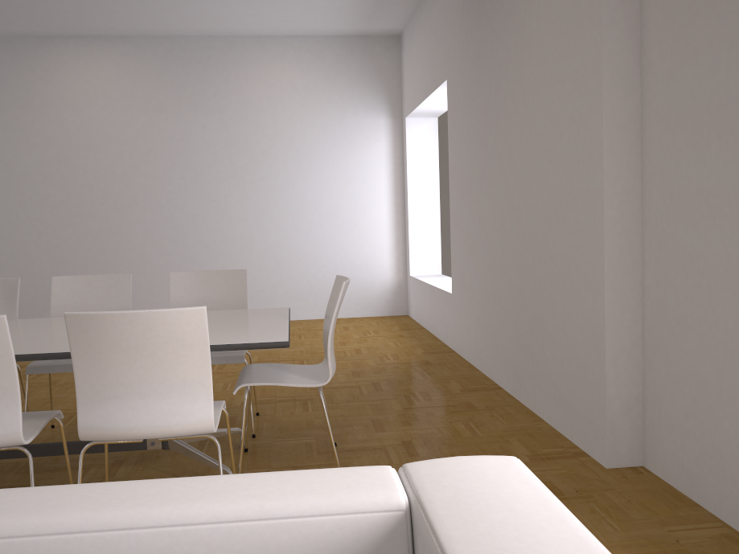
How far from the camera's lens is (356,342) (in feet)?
23.4

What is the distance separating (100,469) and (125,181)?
5.66 metres

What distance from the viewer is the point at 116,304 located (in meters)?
4.38

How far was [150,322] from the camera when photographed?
243 cm

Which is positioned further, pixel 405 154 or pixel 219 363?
pixel 405 154

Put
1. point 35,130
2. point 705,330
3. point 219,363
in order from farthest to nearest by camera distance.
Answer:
point 35,130, point 219,363, point 705,330

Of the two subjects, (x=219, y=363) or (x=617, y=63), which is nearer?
(x=617, y=63)

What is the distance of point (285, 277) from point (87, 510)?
8.04 m

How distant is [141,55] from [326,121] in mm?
2326

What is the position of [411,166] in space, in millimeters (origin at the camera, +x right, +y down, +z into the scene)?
(513, -1362, 8731)

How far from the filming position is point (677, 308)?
303 cm

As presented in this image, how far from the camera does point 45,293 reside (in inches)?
338

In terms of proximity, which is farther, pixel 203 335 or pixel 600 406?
pixel 600 406

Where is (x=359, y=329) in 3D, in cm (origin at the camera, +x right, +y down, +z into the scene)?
(-11, 59, 802)

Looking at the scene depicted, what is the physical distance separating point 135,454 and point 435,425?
167 centimetres

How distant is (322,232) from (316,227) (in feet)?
0.33

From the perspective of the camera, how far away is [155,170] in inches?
340

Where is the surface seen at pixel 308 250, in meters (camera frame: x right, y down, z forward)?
(-0.76, -0.33, 8.90)

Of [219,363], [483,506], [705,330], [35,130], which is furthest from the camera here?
[35,130]

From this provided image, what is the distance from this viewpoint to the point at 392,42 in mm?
8822

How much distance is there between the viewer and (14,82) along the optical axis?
27.5ft

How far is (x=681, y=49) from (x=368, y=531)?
2.70 metres

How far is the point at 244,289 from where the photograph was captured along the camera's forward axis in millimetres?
4459
